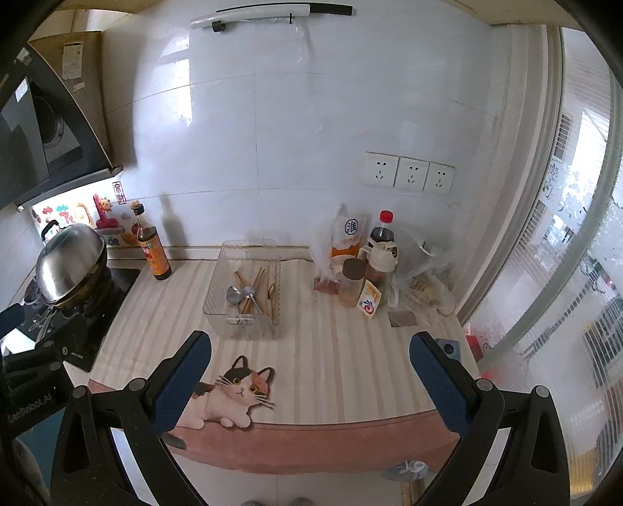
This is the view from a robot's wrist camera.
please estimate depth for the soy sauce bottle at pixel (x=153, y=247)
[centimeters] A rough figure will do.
Roughly 57 centimeters from the viewpoint.
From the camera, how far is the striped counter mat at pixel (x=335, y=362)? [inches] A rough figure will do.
About 19 inches from the camera.
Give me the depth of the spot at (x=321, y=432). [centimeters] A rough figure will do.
The spot at (x=321, y=432) sits about 37 centimeters away.
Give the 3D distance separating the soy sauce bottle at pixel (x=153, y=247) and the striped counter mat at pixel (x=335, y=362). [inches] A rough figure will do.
22 inches
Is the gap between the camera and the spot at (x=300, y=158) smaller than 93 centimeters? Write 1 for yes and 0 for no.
1
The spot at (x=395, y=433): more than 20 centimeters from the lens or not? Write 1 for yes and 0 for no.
1
